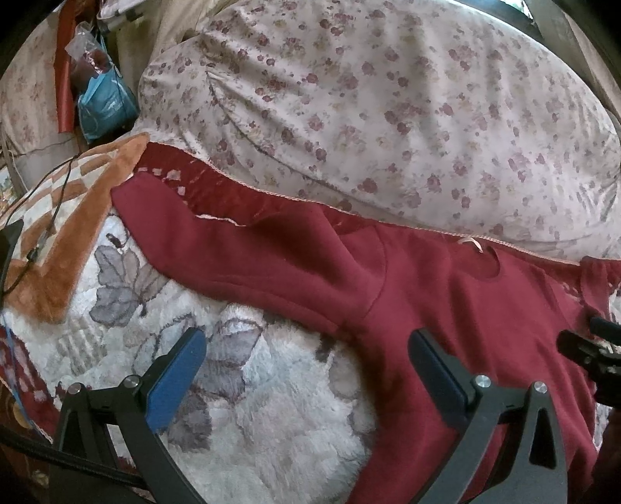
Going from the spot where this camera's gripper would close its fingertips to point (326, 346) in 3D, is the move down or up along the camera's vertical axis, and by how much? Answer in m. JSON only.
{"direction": "down", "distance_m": 0.036}

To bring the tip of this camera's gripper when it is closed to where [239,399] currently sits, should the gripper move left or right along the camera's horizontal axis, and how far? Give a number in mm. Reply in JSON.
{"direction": "left", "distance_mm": 50}

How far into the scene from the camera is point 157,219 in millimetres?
284

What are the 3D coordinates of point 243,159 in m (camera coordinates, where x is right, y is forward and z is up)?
(-0.117, 0.403, 0.185)

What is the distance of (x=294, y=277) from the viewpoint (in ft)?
0.702

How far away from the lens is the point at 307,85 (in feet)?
1.186

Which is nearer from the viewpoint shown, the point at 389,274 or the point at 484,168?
the point at 389,274

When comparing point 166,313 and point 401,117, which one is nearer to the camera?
point 166,313

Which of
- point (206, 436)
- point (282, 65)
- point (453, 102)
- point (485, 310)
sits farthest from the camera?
point (282, 65)

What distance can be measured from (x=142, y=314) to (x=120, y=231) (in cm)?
12.4

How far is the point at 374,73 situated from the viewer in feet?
1.051

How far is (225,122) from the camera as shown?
1.278 ft

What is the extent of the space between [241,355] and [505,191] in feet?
1.565

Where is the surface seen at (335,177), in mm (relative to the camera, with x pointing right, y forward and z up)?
(46, 380, 137)

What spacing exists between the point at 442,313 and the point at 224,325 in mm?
196

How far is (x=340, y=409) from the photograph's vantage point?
0.145 metres

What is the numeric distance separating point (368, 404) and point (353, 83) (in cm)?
46.9

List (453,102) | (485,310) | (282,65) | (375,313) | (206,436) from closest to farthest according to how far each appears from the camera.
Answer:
(206,436) < (375,313) < (485,310) < (453,102) < (282,65)

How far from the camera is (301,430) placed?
13.5 centimetres

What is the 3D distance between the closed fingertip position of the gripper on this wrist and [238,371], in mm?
77

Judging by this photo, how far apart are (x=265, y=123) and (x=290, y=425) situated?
0.440 metres

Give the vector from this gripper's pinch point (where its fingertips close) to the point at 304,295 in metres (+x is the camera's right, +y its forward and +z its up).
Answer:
(-0.002, 0.068, 0.005)

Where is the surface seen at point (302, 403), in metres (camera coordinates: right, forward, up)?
(-0.003, 0.149, -0.103)

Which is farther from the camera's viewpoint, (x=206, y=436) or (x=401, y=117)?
(x=401, y=117)

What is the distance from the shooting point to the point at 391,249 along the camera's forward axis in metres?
0.272

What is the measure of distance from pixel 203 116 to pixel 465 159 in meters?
0.510

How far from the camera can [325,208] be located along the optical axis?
38.9 centimetres
